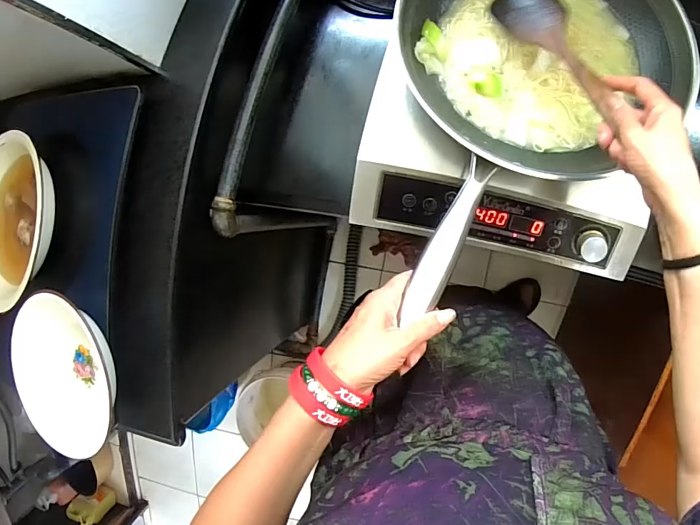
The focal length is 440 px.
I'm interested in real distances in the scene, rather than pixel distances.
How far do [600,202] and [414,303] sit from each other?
0.37 meters

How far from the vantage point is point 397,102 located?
1.559ft

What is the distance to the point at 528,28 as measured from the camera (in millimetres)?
388

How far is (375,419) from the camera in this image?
39.2 cm

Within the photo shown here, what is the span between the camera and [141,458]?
1512 millimetres

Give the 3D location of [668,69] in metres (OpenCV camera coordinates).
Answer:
(0.344, -0.253, 0.385)

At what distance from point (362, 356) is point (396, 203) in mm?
235

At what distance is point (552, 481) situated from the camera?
19.4 centimetres

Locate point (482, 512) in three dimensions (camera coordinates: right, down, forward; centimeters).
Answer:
(5.6, 11.6, 17.3)

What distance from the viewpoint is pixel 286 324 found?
124.5 cm

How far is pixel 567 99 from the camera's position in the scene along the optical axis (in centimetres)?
43.9

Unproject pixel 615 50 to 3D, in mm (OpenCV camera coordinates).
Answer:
(292, -278, 422)

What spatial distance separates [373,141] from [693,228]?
1.124 feet

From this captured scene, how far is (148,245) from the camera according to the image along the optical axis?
19.67 inches

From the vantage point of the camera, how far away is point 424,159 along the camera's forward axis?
47.9 centimetres
